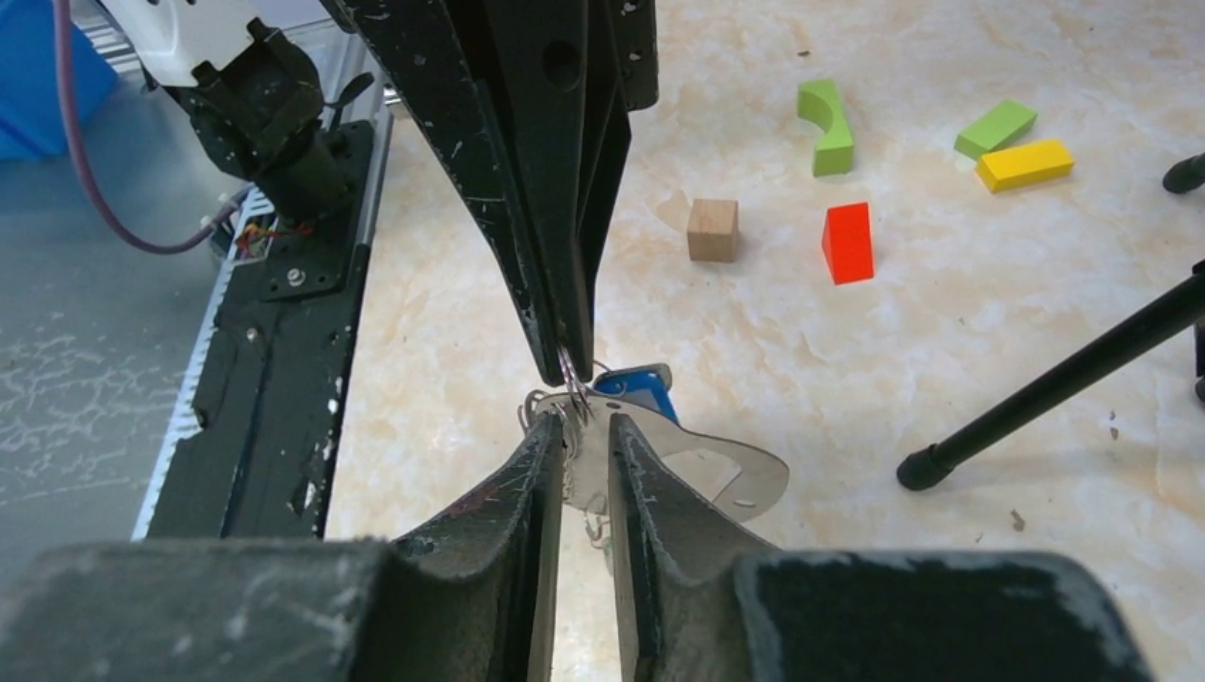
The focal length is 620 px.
### Is the wooden cube seen at (714,230) narrower than 2 cm or not?
No

### Against the green block seen at (1006,121), is the wooden cube seen at (714,230) positioned right or left in this shot?
Left

### Is the red block seen at (847,242) thinner than 6 cm across?
Yes

### Along the camera's axes, how far is it from the green block seen at (1006,121) to the red block seen at (847,242) in each of left/right, up/down and forward/back?
Left 12.6 cm; down 9.0 cm; back 3.4 cm

### Could you check if the yellow block seen at (1026,164) is to the left or right of the wooden cube seen at (714,230) in this image?
Right

### In this photo, which way must the green block seen at (1006,121) travel vertically to reach the wooden cube seen at (714,230): up or down?
Down

